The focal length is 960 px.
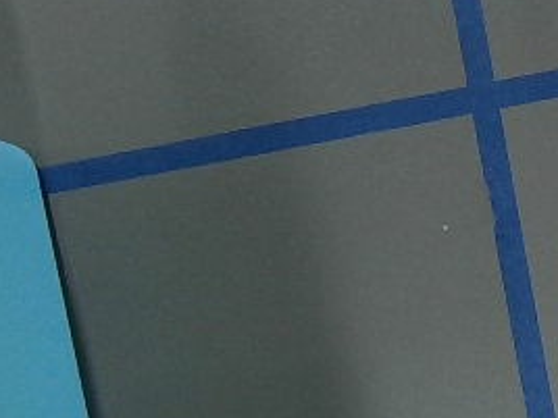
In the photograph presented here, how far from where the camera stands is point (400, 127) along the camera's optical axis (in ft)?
1.151

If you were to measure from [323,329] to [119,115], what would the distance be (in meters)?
0.110

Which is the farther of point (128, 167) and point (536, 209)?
point (128, 167)

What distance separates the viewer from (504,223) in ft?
1.132

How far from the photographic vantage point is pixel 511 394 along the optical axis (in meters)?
0.346

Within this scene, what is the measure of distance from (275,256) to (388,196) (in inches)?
1.86

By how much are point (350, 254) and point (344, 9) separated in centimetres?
9.1

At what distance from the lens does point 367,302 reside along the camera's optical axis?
35.5 centimetres

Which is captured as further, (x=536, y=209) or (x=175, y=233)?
(x=175, y=233)

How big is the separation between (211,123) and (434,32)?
0.292 ft

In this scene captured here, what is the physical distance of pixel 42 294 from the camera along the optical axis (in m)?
0.350

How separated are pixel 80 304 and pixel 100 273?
14 millimetres

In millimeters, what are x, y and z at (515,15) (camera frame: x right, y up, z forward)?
(86, 71, 342)

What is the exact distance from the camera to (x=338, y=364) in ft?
1.172

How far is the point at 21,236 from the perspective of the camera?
0.342 meters

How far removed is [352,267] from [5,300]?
0.388 feet

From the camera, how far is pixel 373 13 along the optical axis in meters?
0.352

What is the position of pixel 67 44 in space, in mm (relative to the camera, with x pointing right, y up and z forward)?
(-77, 61, 372)

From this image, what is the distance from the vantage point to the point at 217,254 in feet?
1.194

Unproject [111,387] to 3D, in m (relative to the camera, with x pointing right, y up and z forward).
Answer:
(-0.061, -0.067, 0.372)
